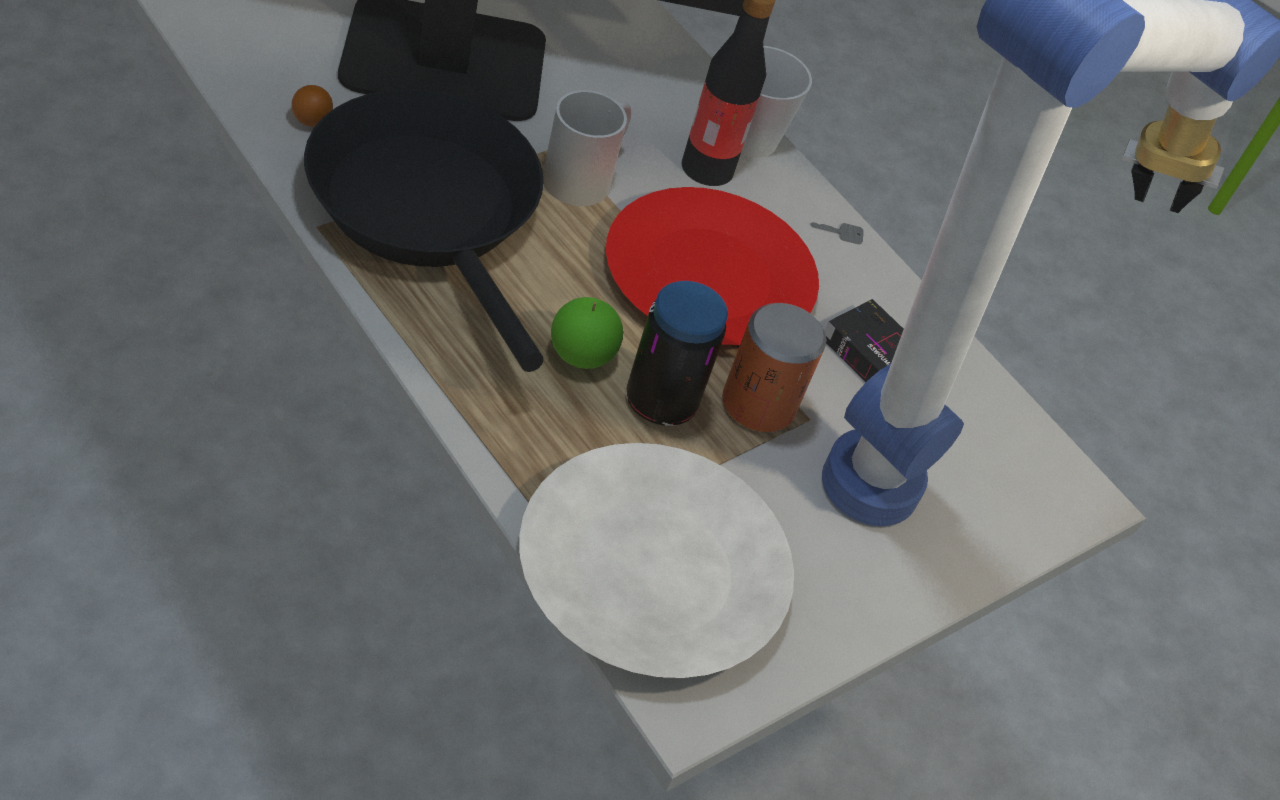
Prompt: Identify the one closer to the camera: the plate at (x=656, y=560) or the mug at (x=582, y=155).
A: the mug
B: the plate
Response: B

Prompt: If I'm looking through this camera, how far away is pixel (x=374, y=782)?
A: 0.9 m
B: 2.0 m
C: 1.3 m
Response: B

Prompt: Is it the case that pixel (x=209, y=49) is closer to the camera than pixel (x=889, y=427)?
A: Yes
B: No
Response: B

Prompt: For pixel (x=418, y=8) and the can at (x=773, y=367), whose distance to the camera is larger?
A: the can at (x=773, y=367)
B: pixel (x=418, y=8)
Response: B

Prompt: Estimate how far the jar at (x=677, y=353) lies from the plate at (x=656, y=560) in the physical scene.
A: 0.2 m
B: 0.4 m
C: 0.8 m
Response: A

